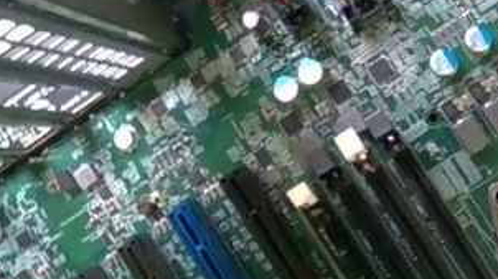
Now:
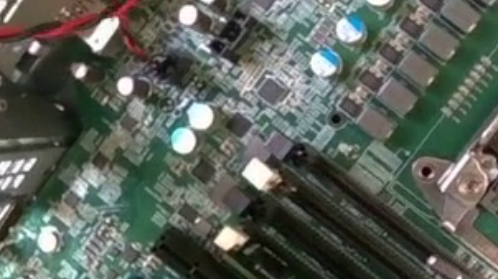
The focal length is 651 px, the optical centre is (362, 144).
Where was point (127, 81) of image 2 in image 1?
[254, 16]
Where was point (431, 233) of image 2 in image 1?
[485, 255]
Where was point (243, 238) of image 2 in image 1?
[313, 199]
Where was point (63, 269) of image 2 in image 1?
[128, 170]
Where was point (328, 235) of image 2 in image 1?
[389, 223]
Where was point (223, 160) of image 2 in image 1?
[313, 120]
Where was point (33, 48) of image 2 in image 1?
out of view
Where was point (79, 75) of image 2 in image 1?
out of view
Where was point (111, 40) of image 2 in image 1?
out of view
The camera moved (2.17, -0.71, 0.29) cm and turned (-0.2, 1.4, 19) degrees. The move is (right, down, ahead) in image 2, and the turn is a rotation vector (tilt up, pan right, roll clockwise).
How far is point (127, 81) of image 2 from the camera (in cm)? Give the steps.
In image 1: (254, 16)
Lens distortion: small
Without the rotation = (254, 16) rotated by (0.2, -1.4, -19) degrees = (201, 58)
Disparity in x = 201 − 127 = 74 px
Pixels from centre = 201 − 362 = -161 px
Depth = (focal length × move right − pixels from centre × move ahead) ÷ disparity = (651 × 2.17 − (-161) × 0.29) ÷ 74 = (1412.67 − (-46.69)) ÷ 74 = 1459.36 ÷ 74 = 19.7 cm
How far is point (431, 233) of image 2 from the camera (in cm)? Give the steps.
In image 1: (485, 255)
Lens distortion: small
Without the rotation = (485, 255) rotated by (0.2, -1.4, -19) degrees = (498, 209)
Disparity in x = 498 − 431 = 67 px
Pixels from centre = 498 − 362 = 136 px
Depth = (focal length × move right − pixels from centre × move ahead) ÷ disparity = (651 × 2.17 − 136 × 0.29) ÷ 67 = (1412.67 − 39.44) ÷ 67 = 1373.23 ÷ 67 = 20.5 cm
